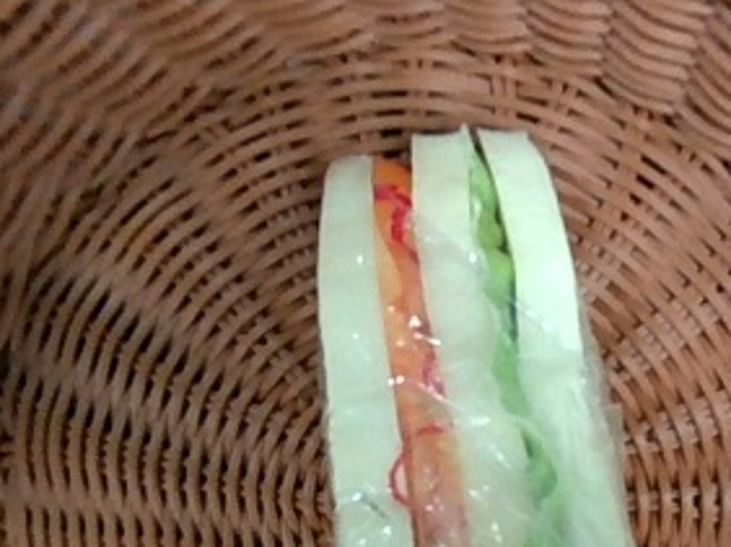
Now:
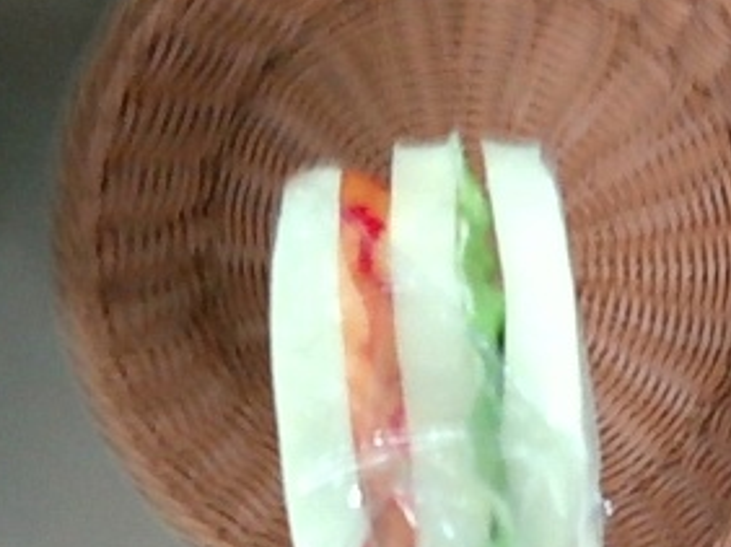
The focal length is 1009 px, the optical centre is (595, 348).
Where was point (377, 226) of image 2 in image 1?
moved
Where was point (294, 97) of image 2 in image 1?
[133, 247]
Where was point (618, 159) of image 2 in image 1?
[654, 325]
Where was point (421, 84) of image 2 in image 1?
hidden
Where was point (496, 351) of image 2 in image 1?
moved
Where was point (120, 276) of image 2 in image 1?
out of view
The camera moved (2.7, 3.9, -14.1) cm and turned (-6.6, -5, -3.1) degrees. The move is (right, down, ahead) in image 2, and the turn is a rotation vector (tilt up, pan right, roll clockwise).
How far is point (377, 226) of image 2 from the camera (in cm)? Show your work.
Same point in image 1: it moved, so can't triangulate
Estimated depth ~ 16.3 cm
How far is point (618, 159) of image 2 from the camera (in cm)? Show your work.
Same point in image 1: (654, 325)
Lens distortion: small
With the camera's turn undone = (654, 325) rotated by (6.6, 5, 3.1) degrees = (748, 213)
Shift in x = 748 - 618 = 130 px
Pixels from centre = 748 - 595 = 153 px
Depth = (focal length * move right - pixels from centre * move ahead) / shift = (1009 * 2.7 - 153 * (-14.1)) / 130 = (2724.3 - (-2157.3)) / 130 = 4881.6 / 130 = 37.6 cm
